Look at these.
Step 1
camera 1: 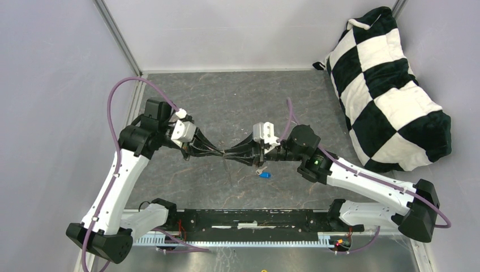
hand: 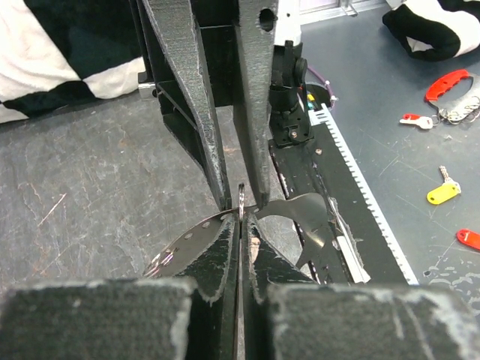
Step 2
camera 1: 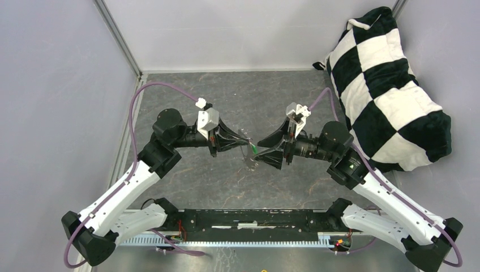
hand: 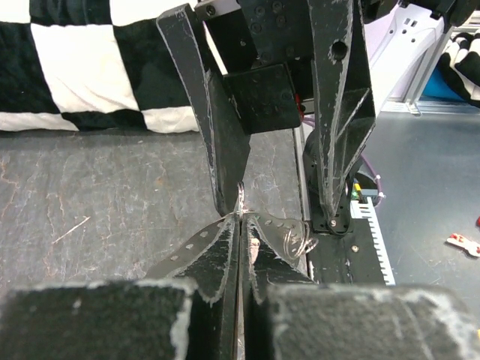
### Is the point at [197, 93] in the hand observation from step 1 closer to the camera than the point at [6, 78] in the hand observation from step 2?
yes

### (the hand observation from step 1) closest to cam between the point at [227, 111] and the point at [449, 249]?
the point at [449, 249]

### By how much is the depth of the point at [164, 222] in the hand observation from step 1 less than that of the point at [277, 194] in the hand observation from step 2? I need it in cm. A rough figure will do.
8 cm

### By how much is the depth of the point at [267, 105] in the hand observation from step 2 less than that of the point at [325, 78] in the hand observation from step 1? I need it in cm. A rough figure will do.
44 cm

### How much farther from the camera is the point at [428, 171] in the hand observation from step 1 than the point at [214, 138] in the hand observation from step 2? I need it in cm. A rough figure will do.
33 cm

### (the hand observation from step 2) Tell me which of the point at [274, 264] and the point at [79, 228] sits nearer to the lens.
the point at [274, 264]

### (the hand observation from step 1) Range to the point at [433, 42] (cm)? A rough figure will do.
around 61 cm

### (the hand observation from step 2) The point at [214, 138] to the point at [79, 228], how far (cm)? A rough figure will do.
around 45 cm

